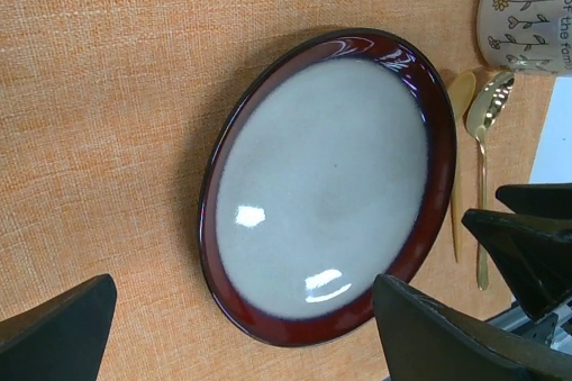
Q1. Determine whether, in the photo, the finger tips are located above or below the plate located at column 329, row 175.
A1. below

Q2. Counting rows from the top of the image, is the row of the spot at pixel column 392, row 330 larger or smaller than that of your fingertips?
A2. larger

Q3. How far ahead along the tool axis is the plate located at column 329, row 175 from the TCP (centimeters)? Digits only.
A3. 12

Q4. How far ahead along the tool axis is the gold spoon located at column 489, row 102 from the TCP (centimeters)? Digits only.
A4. 21

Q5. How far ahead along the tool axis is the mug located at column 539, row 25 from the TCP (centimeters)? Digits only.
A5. 19

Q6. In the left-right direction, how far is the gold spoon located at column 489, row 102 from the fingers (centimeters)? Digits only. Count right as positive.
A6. 18

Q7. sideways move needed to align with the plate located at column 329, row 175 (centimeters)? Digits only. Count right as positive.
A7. 5

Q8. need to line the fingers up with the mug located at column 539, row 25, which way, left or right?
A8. right

